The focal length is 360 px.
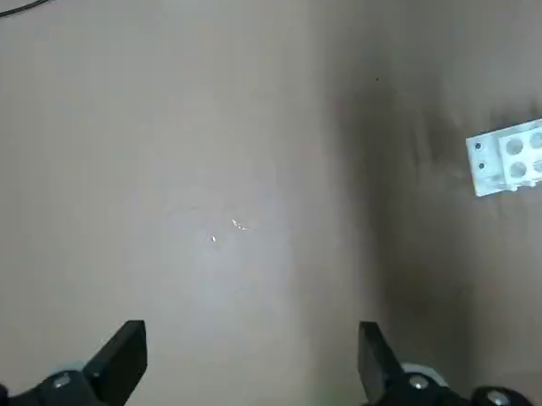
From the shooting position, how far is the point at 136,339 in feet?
0.448

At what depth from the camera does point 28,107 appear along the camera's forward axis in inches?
23.77

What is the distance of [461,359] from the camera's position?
64.6 cm

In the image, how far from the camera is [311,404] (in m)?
0.673

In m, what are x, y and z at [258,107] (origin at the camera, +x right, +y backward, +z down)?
(-0.020, -0.591, -0.156)

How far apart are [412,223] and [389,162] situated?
0.371ft

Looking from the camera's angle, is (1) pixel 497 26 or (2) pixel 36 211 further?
(2) pixel 36 211

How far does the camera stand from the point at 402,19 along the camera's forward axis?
22.15 inches

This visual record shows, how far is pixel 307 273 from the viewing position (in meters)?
0.632

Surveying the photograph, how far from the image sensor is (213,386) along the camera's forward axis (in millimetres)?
675

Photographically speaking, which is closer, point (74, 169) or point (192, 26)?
point (192, 26)

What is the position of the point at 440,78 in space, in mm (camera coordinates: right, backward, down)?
(270, -573, -199)

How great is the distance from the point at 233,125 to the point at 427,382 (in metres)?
0.544

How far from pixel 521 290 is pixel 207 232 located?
0.558m

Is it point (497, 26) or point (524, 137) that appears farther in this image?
point (497, 26)

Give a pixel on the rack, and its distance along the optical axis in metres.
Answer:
(522,158), 0.493 metres

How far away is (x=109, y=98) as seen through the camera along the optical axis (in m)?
0.598

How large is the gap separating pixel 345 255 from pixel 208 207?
25.1 cm
